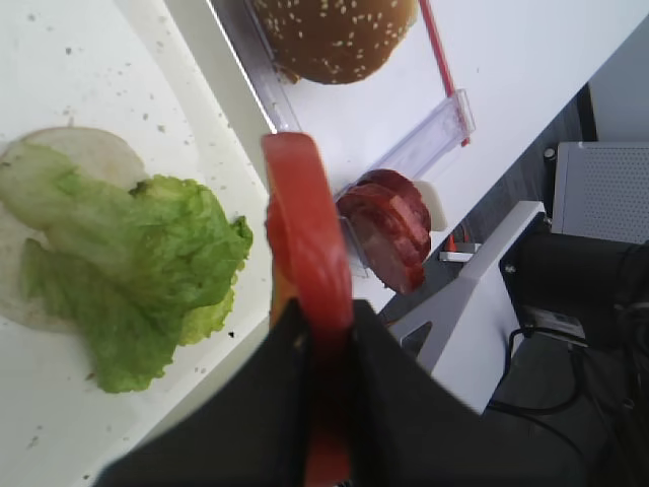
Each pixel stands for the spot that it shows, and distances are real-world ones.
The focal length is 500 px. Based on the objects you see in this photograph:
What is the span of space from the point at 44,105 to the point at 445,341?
1.185ft

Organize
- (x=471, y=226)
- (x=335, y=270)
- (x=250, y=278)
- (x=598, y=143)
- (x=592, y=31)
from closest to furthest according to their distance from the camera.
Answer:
1. (x=335, y=270)
2. (x=250, y=278)
3. (x=592, y=31)
4. (x=471, y=226)
5. (x=598, y=143)

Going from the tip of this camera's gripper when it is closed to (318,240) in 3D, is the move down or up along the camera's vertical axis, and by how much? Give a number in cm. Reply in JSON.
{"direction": "up", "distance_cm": 2.4}

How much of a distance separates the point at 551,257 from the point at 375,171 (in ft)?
0.666

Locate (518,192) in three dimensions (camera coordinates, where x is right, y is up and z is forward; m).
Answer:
(0.792, 0.115, 2.050)

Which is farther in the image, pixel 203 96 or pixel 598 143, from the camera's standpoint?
pixel 598 143

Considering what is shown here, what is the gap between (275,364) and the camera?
0.085 metres

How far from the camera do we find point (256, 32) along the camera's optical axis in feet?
0.814

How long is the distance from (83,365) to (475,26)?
374 millimetres

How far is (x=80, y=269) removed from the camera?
20.7cm

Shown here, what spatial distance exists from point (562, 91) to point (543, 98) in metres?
0.041

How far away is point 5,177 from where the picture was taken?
19.4 cm

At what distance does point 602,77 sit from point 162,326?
2.301 m

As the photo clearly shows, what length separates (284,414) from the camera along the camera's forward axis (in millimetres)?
70

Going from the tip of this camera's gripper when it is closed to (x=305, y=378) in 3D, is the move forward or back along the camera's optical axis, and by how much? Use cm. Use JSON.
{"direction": "back", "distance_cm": 2.9}

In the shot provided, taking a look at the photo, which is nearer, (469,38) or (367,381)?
(367,381)

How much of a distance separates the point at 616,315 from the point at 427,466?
1.273ft

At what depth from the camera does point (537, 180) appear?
2.150 meters

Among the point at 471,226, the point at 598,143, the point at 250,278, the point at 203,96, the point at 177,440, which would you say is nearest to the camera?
the point at 177,440

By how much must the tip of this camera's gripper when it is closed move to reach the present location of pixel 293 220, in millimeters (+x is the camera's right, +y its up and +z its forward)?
(-8, 28, -15)

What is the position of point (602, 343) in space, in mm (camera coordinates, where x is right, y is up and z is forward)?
(223, -99, 403)

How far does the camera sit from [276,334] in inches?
3.84

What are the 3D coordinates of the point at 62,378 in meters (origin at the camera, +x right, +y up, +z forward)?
(-0.120, -0.072, 0.229)

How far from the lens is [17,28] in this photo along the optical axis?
205mm

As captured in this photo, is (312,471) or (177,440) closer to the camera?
(177,440)

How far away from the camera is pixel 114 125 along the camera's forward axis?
23.3 cm

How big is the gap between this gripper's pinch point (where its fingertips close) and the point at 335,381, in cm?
1.5
